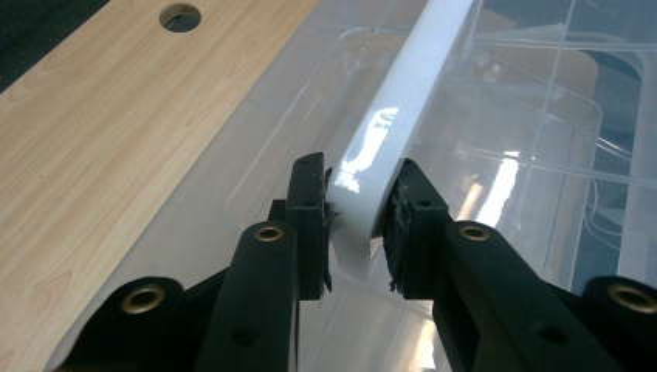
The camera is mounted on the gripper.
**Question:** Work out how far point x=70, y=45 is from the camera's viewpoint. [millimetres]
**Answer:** 379

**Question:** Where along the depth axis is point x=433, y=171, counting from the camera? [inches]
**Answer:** 14.3

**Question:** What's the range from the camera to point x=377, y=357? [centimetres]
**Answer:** 29.4

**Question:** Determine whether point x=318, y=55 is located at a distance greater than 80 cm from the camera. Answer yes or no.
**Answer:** No

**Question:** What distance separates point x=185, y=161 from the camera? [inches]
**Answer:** 13.5

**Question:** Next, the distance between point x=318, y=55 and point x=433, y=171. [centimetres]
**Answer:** 19.9

